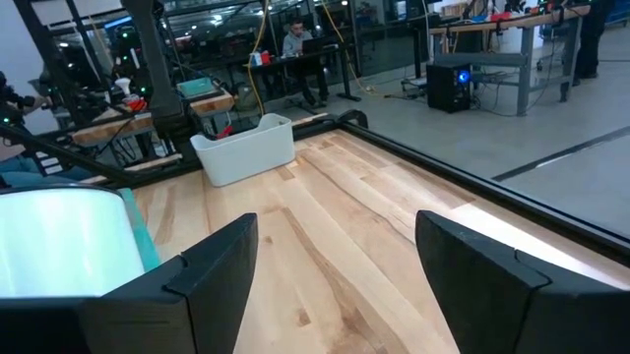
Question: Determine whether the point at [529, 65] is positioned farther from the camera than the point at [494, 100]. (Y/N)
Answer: N

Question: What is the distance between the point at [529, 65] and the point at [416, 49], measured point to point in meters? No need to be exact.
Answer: 1.9 m

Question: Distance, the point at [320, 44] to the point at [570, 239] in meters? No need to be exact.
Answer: 4.6 m

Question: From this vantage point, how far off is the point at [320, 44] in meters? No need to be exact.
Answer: 4.5 m

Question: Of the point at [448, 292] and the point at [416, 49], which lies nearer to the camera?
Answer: the point at [448, 292]

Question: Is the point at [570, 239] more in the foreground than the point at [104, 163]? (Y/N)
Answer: Y

